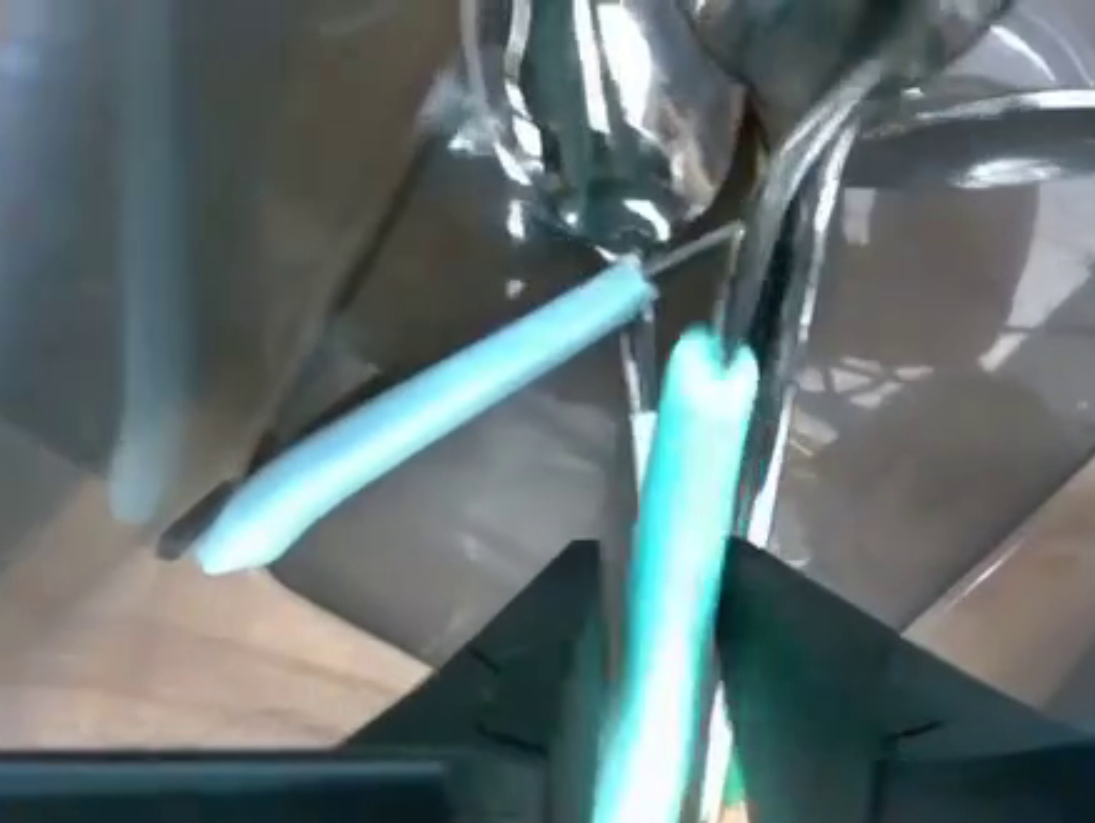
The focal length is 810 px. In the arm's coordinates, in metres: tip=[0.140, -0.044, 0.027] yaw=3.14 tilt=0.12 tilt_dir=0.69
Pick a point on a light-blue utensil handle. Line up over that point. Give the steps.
Light-blue utensil handle: pixel (663, 504)
Going straight down, the gripper lands at: (674, 583)
Error right in the picture ≈ -0.002 m
Error up in the picture ≈ 0.016 m
Picture right, in the arm's axes = (cos(yaw), sin(yaw)) = (cos(3.14), sin(3.14)) = (-1.000, 0.002)
Picture up, in the arm's axes = (-sin(yaw), cos(yaw)) = (-0.002, -1.000)
Move = error right * picture right + error up * picture up = -0.002 * (-1.000, 0.002) + 0.016 * (-0.002, -1.000) = (0.002, -0.016) m
New position = tip + move = (0.140, -0.044) + (0.002, -0.016) = (0.142, -0.060) m
Distance to move = sqrt(0.002^2 + (-0.016)^2) = 0.016 m
Lined up before moving (within 0.02 m)? 0.016 < 0.02, so yes
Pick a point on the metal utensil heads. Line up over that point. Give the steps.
Metal utensil heads: pixel (626, 103)
Going straight down, the gripper lands at: (674, 583)
Error right in the picture ≈ -0.008 m
Error up in the picture ≈ 0.059 m
Picture right, in the arm's axes = (cos(yaw), sin(yaw)) = (cos(3.14), sin(3.14)) = (-1.000, 0.002)
Picture up, in the arm's axes = (-sin(yaw), cos(yaw)) = (-0.002, -1.000)
Move = error right * picture right + error up * picture up = -0.008 * (-1.000, 0.002) + 0.059 * (-0.002, -1.000) = (0.008, -0.059) m
New position = tip + move = (0.140, -0.044) + (0.008, -0.059) = (0.148, -0.103) m
Distance to move = sqrt(0.008^2 + (-0.059)^2) = 0.060 m
Lined up before moving (within 0.02 m)? 0.060 >= 0.02, so no
